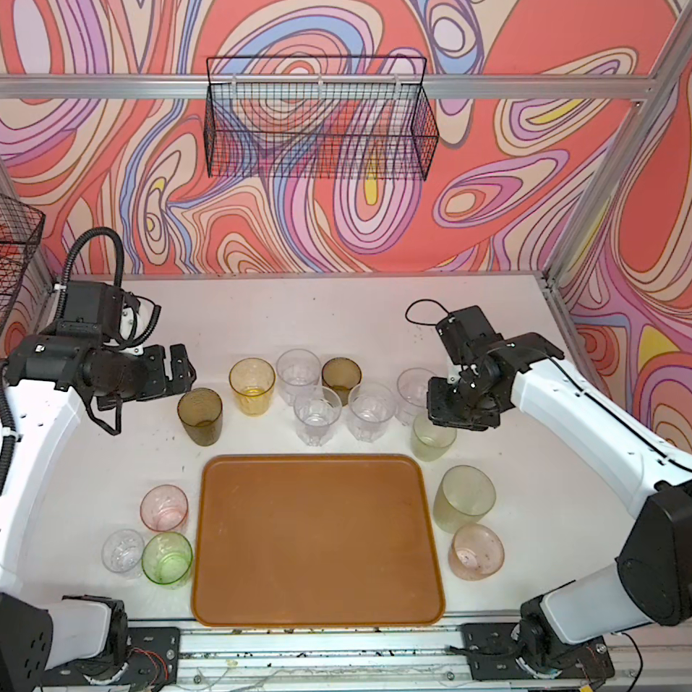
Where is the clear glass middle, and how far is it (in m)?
(372, 406), 0.969 m
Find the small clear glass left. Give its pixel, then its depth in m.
(123, 549), 0.816 m
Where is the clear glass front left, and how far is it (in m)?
(316, 408), 0.978 m
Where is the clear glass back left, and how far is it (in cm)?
(298, 371), 103.9 cm
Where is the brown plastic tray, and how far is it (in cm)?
(285, 540), 85.5 cm
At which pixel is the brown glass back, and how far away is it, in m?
(343, 374), 0.993 m
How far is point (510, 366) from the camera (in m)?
0.591
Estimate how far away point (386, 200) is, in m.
1.127
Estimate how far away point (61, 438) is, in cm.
49.3
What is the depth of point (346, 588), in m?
0.803
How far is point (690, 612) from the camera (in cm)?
43.7
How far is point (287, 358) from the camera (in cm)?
98.0
